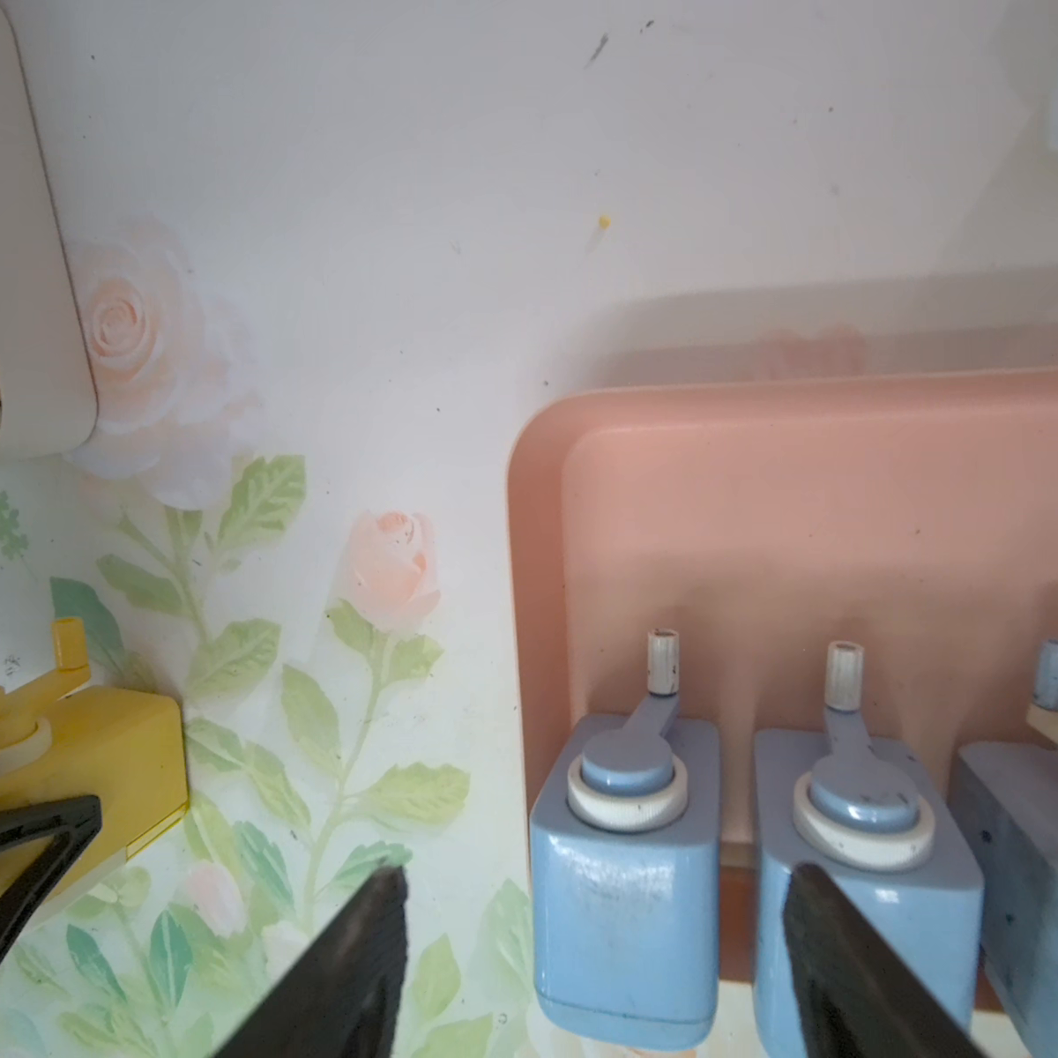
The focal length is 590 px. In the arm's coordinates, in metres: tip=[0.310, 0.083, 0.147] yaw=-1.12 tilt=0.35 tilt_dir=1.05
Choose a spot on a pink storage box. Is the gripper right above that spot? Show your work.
Pink storage box: pixel (957, 513)
Going straight down, the gripper lands at: (667, 644)
Error right in the image ≈ 0.094 m
Error up in the image ≈ 0.045 m
Image right, in the arm's axes = (cos(yaw), sin(yaw)) = (cos(-1.12), sin(-1.12)) = (0.436, -0.900)
Image up, in the arm's axes = (-sin(yaw), cos(yaw)) = (0.900, 0.436)
Move = error right * image right + error up * image up = 0.094 * (0.436, -0.900) + 0.045 * (0.900, 0.436) = (0.081, -0.065) m
Target = tip + move = (0.310, 0.083) + (0.081, -0.065) = (0.391, 0.018) m
Length of the move = sqrt(0.081^2 + (-0.065)^2) = 0.104 m
Lined up (within 0.02 m)? 0.104 >= 0.02, so no
